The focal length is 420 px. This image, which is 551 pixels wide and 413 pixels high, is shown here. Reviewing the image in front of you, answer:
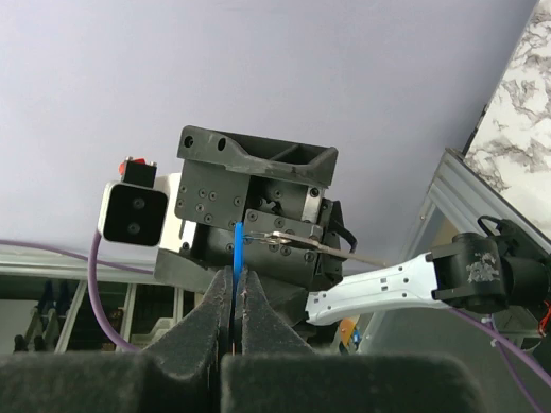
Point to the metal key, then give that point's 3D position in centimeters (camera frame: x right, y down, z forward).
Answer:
[309,242], at (2.0, 2.1, 24.4)

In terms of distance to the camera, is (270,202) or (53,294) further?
(53,294)

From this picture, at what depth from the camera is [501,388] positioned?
58.1cm

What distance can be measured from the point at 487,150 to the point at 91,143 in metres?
0.62

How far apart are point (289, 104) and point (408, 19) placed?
210 mm

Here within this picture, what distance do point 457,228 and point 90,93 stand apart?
24.62 inches

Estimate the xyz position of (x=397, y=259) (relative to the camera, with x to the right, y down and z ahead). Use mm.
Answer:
(258, 113, 893)

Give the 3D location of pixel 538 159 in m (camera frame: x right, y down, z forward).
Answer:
(0.348, -0.061, 0.566)

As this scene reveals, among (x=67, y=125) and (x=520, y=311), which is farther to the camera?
(x=67, y=125)

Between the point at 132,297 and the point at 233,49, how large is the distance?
2362 millimetres

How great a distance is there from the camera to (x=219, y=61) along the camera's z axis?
2.012ft

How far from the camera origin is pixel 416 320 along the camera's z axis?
0.80 meters

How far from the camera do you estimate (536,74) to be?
22.91 inches

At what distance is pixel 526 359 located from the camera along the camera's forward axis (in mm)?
519

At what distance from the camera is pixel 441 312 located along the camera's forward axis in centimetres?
73.1

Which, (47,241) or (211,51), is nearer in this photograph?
(211,51)

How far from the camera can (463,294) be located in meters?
0.47

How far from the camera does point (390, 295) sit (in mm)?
529
